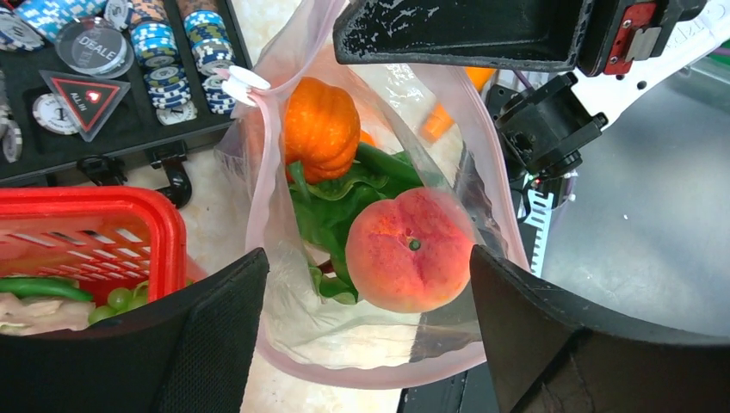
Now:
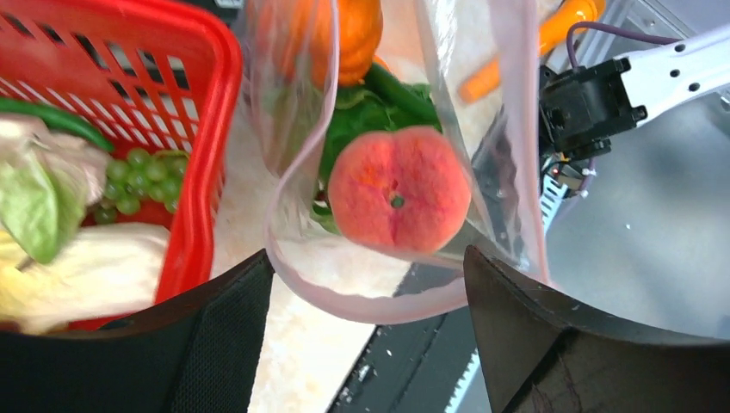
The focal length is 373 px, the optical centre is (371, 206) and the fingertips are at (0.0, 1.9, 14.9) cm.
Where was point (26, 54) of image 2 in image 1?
out of view
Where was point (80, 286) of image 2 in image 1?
out of view
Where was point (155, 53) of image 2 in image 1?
[94, 229]
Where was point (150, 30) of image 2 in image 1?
[80, 217]
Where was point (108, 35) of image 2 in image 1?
[43, 228]
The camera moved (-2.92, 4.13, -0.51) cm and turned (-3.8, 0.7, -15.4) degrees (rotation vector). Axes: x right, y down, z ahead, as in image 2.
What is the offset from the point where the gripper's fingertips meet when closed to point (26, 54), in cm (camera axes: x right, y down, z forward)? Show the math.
In image 1: out of view, so can't triangulate
Depth: about 22.3 cm
Right of the camera: about -20.9 cm
Down from the camera: about -9.2 cm
From the fingertips = (right, down, depth) - fingertips = (-20.9, -9.2, 22.3) - (0.0, 1.9, 14.9) = (-20.9, -11.1, 7.4) cm
Between the fingers? no
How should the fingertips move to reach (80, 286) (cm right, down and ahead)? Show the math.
In image 1: out of view, so can't triangulate
Depth: about 28.7 cm
Right of the camera: about -22.7 cm
Down from the camera: about 6.3 cm
From the fingertips = (right, down, depth) - fingertips = (-22.7, 6.3, 28.7) - (0.0, 1.9, 14.9) = (-22.7, 4.4, 13.8) cm
Between the fingers? no
